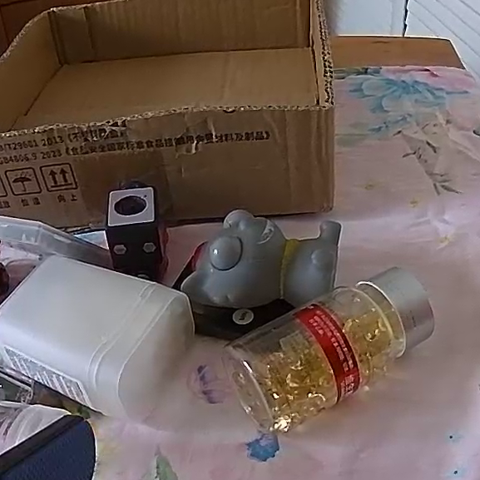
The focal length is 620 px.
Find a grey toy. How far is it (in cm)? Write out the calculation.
Location: (244, 264)
Edge pixels: (254, 308), (265, 219)
Span in the image = sqrt((265 - 254)^2 + (308 - 219)^2) = 90 px
Physical span ≈ 4.4 cm
Distance = focal length * physical span / span in the image = 620 * 4.4 / 90 = 30.3 cm
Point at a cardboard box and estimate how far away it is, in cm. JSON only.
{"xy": [148, 73], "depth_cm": 51.0}
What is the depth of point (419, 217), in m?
0.38
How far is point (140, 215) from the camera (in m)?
0.32
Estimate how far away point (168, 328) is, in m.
0.28
